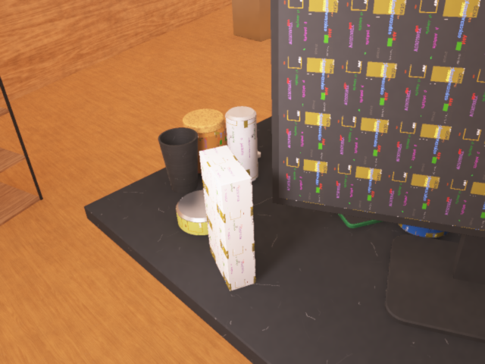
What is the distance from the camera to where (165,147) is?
30.41 inches

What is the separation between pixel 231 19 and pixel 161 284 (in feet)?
11.909

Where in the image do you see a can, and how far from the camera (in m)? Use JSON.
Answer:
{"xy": [243, 138], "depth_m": 0.791}

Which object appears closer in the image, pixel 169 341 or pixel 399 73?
pixel 399 73

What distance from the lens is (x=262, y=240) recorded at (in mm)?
716

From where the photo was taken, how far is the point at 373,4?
0.460 m

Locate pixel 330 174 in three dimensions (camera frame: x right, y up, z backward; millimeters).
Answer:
(111, 9, -582)

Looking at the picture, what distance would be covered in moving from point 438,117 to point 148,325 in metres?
1.266

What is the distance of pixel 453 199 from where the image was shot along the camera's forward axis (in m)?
0.545

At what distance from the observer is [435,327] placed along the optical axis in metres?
0.556

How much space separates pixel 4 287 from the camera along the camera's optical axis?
1694 millimetres

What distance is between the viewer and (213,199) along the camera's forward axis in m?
0.591

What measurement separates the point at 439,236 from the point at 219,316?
0.355 metres

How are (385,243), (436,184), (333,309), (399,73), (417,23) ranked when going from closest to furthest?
(417,23) → (399,73) → (436,184) → (333,309) → (385,243)

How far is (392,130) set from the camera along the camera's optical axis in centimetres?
52.4

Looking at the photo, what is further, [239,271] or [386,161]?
[239,271]

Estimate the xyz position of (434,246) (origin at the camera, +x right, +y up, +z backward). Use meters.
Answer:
(0.280, -0.093, -0.673)

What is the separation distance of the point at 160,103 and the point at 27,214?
1.232 m
